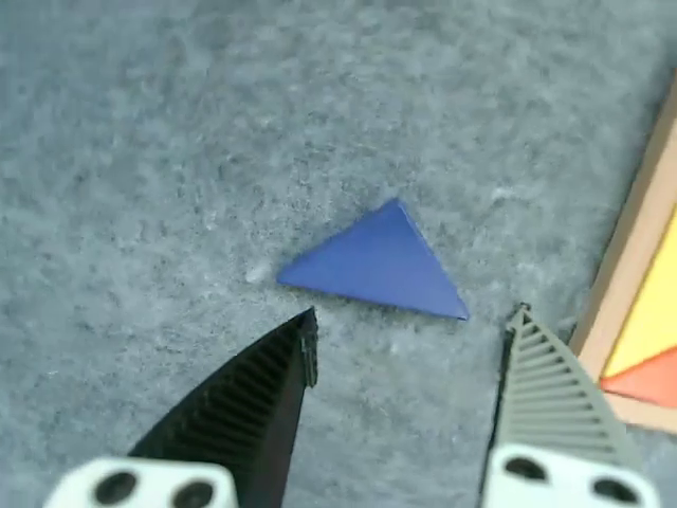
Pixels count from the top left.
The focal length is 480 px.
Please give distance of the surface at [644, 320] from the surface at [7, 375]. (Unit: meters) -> 0.220 m.
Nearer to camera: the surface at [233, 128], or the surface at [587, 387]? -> The surface at [587, 387].
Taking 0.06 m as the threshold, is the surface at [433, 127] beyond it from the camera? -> Yep.
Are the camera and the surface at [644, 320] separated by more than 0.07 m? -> Yep.
